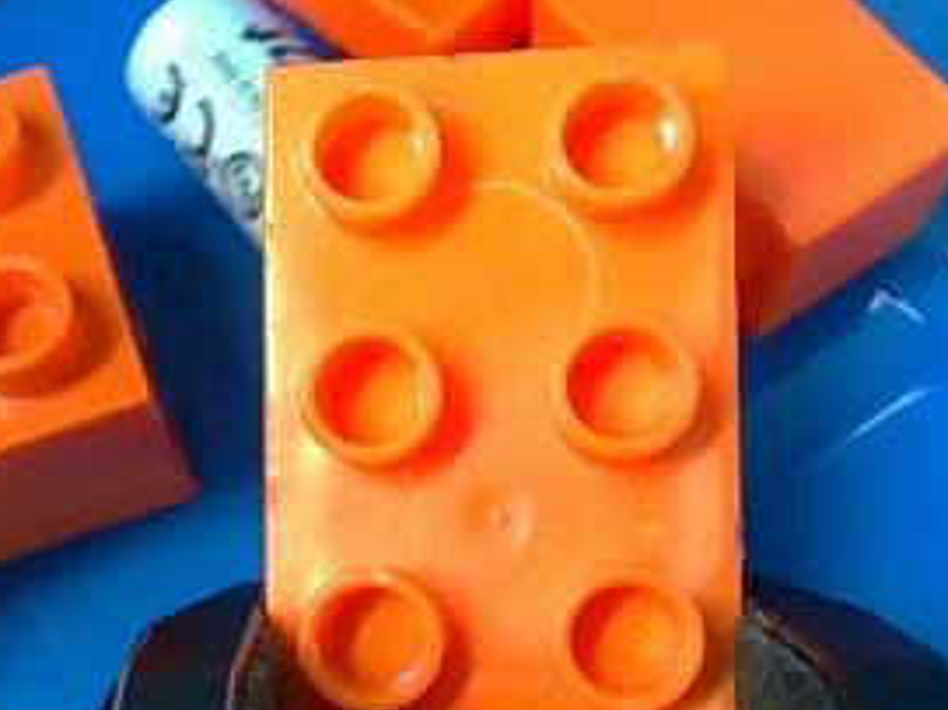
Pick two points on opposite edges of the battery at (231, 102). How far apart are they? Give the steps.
True size ≈ 1.5 cm
Edges: (177, 149), (308, 38)
Size in pixels = √((308 - 177)² + (149 - 38)²) = 172 px
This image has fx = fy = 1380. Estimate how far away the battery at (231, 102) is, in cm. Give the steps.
Depth = focal length × true size / size in pixels = 1380 × 1.5 / 172 = 12.0 cm
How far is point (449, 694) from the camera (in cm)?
8.7
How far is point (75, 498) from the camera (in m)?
0.11
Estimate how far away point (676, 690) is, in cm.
8.3
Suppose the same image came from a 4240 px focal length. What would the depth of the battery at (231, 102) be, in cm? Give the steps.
Depth = focal length × true size / size in pixels = 4240 × 1.5 / 172 = 37.0 cm
